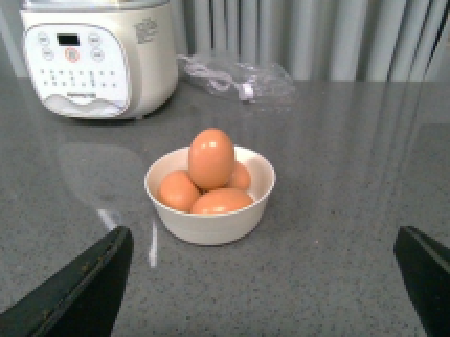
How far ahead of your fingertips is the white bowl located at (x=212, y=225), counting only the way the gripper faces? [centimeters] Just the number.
12.1
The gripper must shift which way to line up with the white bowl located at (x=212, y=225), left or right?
left
